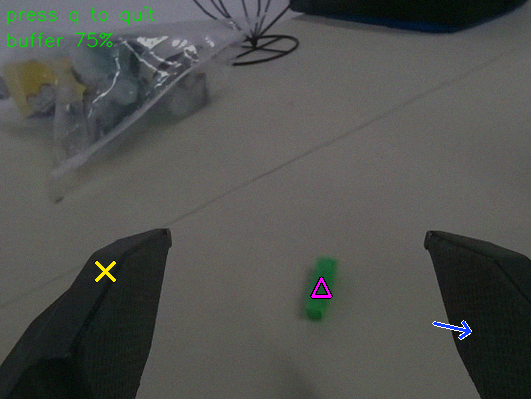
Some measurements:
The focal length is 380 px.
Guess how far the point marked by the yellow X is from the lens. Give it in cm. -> Approx. 7.0 centimeters
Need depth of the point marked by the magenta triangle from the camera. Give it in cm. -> Approx. 17.9 centimeters
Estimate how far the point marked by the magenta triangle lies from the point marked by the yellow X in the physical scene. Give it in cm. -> Approx. 12.6 centimeters
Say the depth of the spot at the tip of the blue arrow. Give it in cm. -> Approx. 8.0 centimeters
